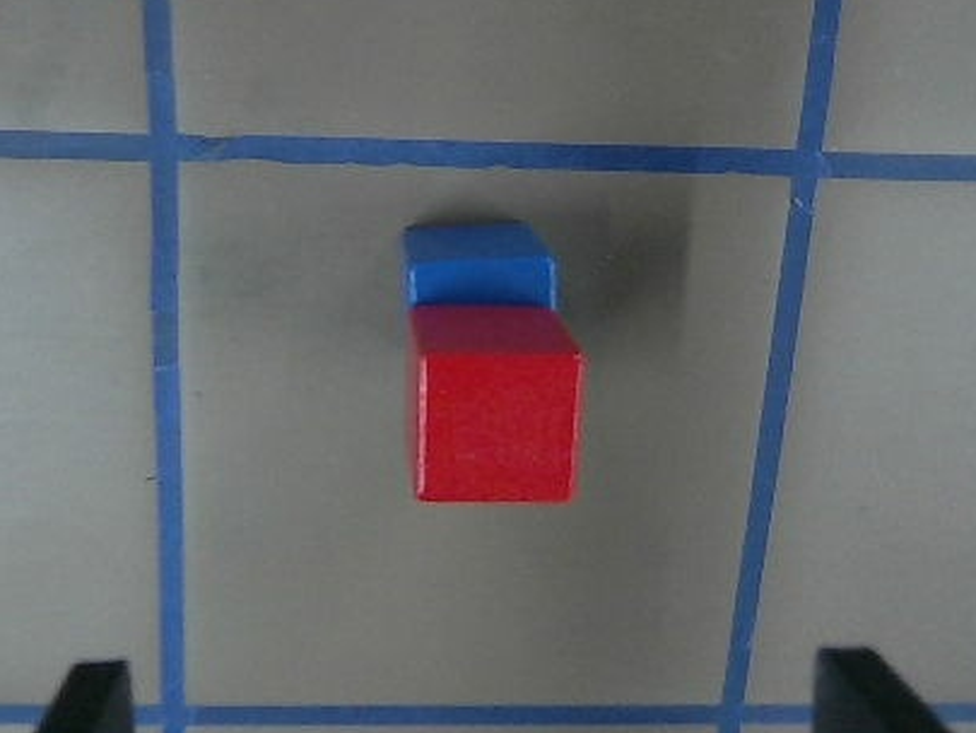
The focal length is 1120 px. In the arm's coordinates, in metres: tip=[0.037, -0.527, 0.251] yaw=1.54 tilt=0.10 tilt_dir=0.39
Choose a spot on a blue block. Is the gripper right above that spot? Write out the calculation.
Blue block: at (483, 264)
Going straight down, the gripper lands at: (386, 287)
Offset right in the picture ≈ 0.029 m
Offset up in the picture ≈ 0.017 m
Picture right, in the arm's axes = (cos(yaw), sin(yaw)) = (cos(1.54), sin(1.54)) = (0.031, 1.000)
Picture up, in the arm's axes = (-sin(yaw), cos(yaw)) = (-1.000, 0.031)
Move = offset right × picture right + offset up × picture up = 0.029 × (0.031, 1.000) + 0.017 × (-1.000, 0.031) = (-0.016, 0.030) m
New position = tip + move = (0.037, -0.527) + (-0.016, 0.030) = (0.021, -0.497) m
Length of the move = √((-0.016)² + 0.030²) = 0.034 m
Lined up (within 0.02 m)? 0.034 ≥ 0.02, so no
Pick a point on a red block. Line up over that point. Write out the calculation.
Red block: at (492, 370)
Going straight down, the gripper lands at: (386, 287)
Offset right in the picture ≈ 0.026 m
Offset up in the picture ≈ -0.005 m
Picture right, in the arm's axes = (cos(yaw), sin(yaw)) = (cos(1.54), sin(1.54)) = (0.031, 1.000)
Picture up, in the arm's axes = (-sin(yaw), cos(yaw)) = (-1.000, 0.031)
Move = offset right × picture right + offset up × picture up = 0.026 × (0.031, 1.000) + (-0.005) × (-1.000, 0.031) = (0.006, 0.026) m
New position = tip + move = (0.037, -0.527) + (0.006, 0.026) = (0.043, -0.501) m
Length of the move = √(0.006² + 0.026²) = 0.027 m
Already lined up (within 0.02 m)? 0.027 ≥ 0.02, so no
